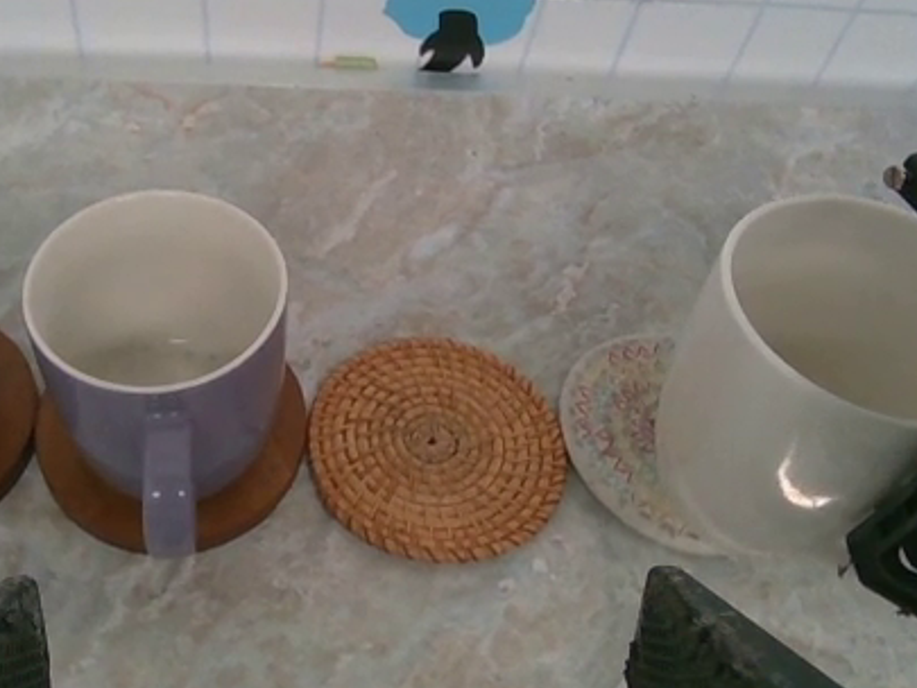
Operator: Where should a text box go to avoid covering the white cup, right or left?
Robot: left
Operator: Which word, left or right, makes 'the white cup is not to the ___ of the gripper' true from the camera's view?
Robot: left
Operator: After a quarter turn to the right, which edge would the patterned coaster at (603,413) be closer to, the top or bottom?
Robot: bottom
